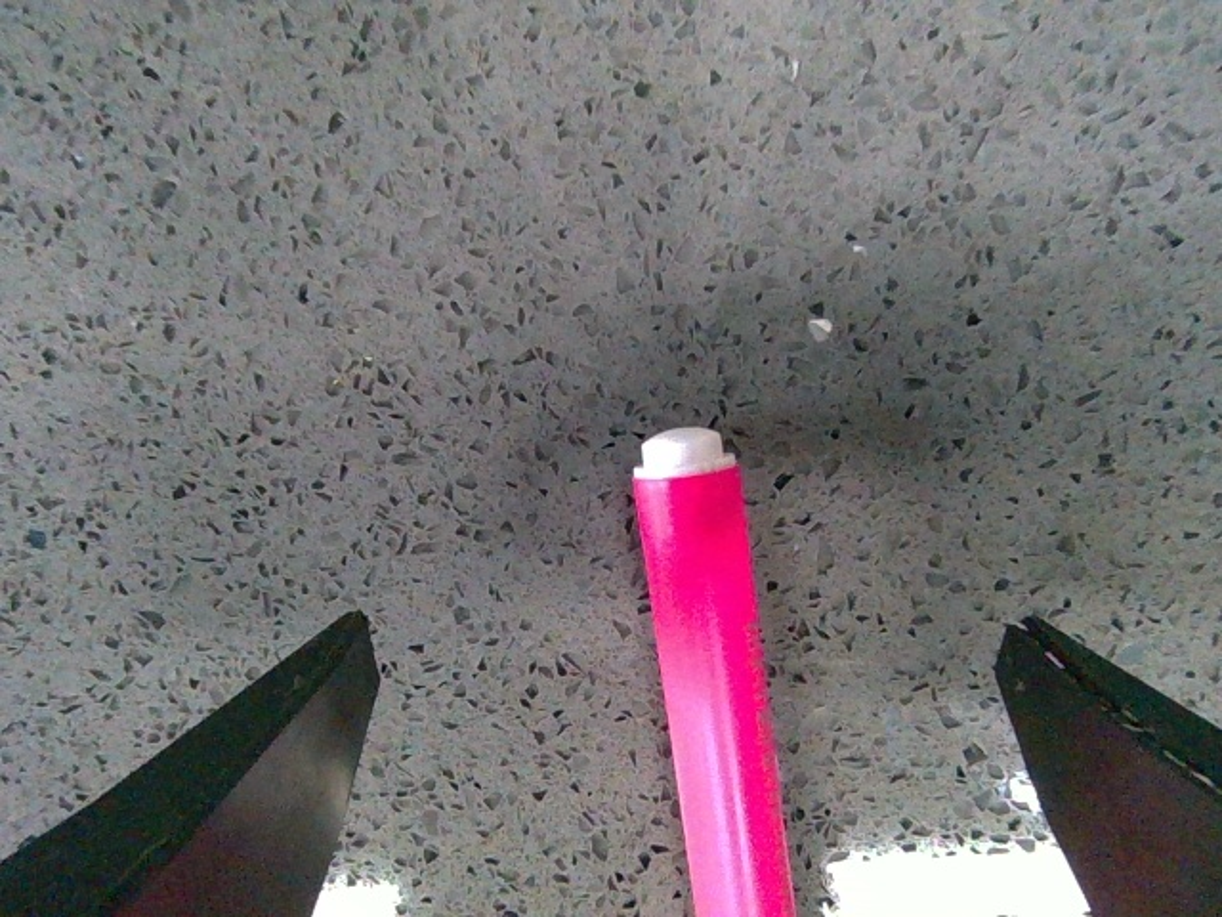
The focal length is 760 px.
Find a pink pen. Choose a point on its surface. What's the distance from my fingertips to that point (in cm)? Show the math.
Where the fingertips would meet: at (671, 638), depth: about 10.0 cm
Pink pen: at (711, 669), depth: about 10.7 cm
Ahead = object depth - fingertip depth = 10.7 - 10.0 = 0.7 cm
Right of the fingertips: about 0.6 cm
Down from the fingertips: about 0.6 cm
Distance = sqrt(ahead^2 + right^2 + down^2) = sqrt(0.7^2 + 0.6^2 + 0.6^2) = 1.1 cm
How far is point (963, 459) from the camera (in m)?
0.113
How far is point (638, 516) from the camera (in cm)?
11.8
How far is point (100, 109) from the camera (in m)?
0.121
